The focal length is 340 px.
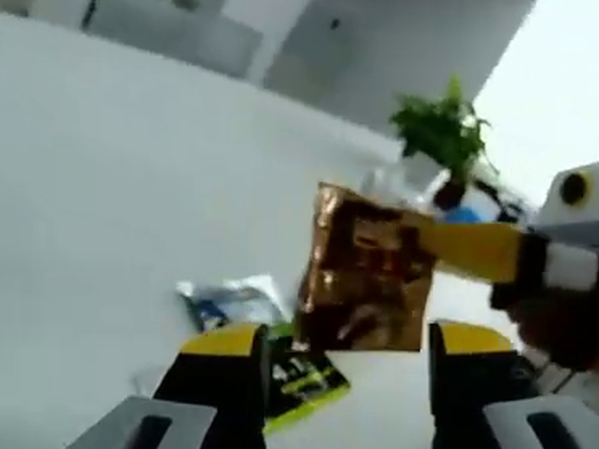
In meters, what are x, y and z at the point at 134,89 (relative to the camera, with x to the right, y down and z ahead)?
(-0.361, -0.272, 0.628)

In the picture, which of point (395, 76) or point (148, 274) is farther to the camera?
point (395, 76)

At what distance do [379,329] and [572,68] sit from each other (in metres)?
2.577

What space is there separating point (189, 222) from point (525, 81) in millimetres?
2448

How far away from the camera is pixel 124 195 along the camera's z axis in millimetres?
376

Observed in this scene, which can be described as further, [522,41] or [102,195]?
[522,41]

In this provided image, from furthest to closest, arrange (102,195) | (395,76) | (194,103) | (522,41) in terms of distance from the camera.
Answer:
1. (395,76)
2. (522,41)
3. (194,103)
4. (102,195)

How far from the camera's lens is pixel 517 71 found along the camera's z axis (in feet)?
6.196

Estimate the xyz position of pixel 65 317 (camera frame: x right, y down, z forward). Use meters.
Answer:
(-0.189, 0.081, 0.221)

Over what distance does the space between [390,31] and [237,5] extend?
4.337 ft

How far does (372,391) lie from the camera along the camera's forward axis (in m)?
0.320

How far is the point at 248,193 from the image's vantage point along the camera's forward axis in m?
0.537

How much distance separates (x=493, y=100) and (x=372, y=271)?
2.498 metres

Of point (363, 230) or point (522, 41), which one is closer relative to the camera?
point (363, 230)

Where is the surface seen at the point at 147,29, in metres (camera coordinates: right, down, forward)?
(-0.638, -0.747, 1.112)

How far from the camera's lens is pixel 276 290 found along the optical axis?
0.386 metres

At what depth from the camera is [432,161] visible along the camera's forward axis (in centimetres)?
98.3

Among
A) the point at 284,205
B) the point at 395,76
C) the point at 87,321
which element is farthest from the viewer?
the point at 395,76

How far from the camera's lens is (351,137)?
1.302 meters

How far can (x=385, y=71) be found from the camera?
102.10 inches

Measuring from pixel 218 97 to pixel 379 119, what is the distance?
6.835 ft

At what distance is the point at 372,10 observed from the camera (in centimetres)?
261.2

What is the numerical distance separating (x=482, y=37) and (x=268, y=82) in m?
2.236
